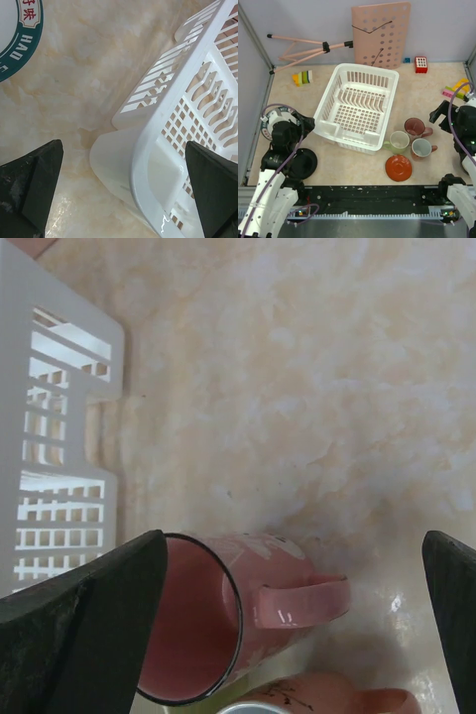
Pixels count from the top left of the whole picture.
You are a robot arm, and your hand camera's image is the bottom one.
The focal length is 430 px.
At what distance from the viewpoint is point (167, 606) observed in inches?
10.66

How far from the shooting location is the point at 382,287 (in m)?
0.304

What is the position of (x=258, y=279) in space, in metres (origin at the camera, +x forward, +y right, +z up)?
(0.362, 0.018, 0.165)

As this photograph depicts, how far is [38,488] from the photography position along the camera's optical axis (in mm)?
445

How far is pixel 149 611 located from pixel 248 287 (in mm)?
308

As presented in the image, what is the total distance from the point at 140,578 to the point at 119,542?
0.287m

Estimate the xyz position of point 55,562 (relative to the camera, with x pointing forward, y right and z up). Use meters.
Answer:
(0.423, -0.165, -0.080)

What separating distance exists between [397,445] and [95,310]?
283 mm

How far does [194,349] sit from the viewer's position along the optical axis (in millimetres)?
388

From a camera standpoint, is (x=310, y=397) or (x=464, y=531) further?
(x=310, y=397)

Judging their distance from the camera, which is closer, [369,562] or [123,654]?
[123,654]

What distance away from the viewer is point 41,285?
0.321 m

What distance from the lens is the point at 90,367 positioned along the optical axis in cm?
42.6

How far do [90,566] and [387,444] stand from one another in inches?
9.09

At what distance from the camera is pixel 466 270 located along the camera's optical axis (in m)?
0.274

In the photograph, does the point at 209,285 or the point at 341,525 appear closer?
the point at 341,525

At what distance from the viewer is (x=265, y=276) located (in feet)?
1.175

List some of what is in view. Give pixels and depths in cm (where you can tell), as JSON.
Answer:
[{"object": "maroon mug", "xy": [212, 635], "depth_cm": 29.1}, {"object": "pink mug", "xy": [321, 696]}]
